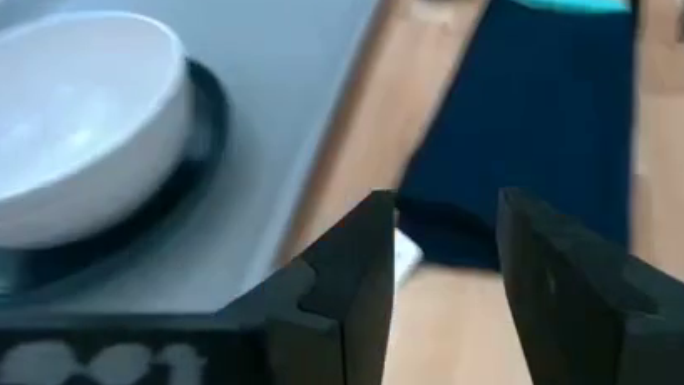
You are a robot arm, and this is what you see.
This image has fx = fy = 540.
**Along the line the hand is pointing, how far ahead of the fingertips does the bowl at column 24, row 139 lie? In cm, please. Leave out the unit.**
18.8

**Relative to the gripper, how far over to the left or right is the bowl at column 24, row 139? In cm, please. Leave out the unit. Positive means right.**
-22.7

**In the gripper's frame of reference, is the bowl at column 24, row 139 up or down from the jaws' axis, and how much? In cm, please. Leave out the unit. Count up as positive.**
-6.0

